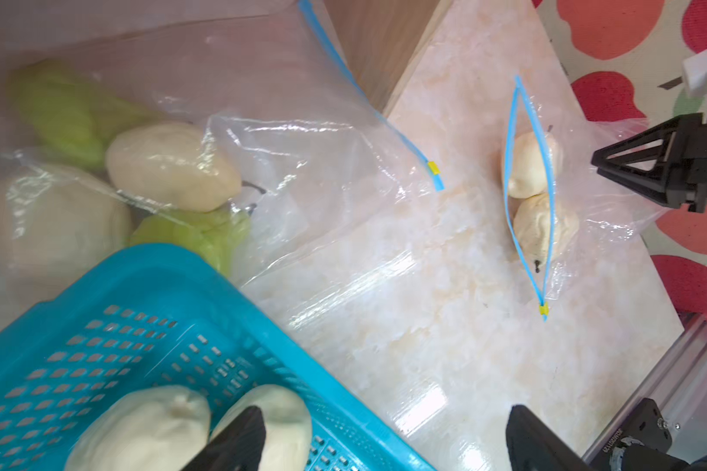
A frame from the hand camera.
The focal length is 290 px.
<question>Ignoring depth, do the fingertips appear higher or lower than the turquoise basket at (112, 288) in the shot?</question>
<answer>Lower.</answer>
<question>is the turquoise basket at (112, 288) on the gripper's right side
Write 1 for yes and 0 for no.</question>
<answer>0</answer>
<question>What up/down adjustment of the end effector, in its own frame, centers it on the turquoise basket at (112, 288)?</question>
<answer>Up by 0.001 meters.</answer>
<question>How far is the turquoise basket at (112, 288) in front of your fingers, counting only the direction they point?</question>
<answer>0.071 meters.</answer>
